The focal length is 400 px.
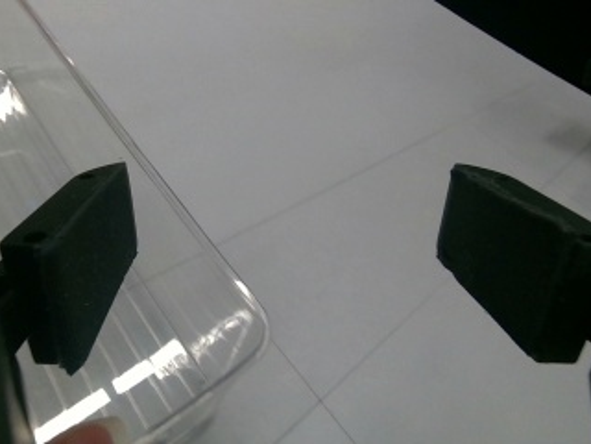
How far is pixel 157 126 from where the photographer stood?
0.839ft

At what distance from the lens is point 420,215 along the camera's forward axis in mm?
282

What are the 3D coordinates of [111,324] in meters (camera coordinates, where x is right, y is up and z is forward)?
(-0.079, -0.044, 0.167)

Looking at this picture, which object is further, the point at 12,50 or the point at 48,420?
the point at 12,50

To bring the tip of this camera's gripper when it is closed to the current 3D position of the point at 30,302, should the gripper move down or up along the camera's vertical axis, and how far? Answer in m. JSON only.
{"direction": "down", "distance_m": 0.019}

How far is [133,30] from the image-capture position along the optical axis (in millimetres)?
320

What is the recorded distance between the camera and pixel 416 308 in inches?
9.03

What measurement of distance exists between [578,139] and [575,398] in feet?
1.052

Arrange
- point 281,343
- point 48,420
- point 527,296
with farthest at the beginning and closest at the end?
point 281,343, point 48,420, point 527,296

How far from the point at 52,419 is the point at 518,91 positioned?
0.533m

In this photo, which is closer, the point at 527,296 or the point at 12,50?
the point at 527,296

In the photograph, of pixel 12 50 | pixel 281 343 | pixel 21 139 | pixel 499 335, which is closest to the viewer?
pixel 281 343

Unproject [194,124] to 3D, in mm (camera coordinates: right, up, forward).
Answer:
(-69, 66, 268)

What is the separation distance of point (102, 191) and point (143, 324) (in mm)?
105

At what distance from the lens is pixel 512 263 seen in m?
0.082

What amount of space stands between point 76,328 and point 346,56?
391mm

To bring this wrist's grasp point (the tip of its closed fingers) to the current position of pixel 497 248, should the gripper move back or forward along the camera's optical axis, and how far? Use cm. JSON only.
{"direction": "back", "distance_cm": 2.2}

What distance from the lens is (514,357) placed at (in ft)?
0.754

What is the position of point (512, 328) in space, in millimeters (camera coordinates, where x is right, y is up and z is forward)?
(43, -21, 83)

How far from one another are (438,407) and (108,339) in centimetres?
15.5

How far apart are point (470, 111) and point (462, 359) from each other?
27.6 cm

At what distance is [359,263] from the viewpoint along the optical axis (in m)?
0.237

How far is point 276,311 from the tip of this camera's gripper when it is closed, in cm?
10.4

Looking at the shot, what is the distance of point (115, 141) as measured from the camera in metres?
0.234

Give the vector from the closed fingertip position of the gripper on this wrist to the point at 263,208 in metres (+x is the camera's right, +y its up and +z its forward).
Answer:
(-0.015, 0.004, 0.132)

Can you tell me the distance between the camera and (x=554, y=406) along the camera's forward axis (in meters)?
0.219

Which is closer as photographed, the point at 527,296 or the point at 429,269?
the point at 527,296
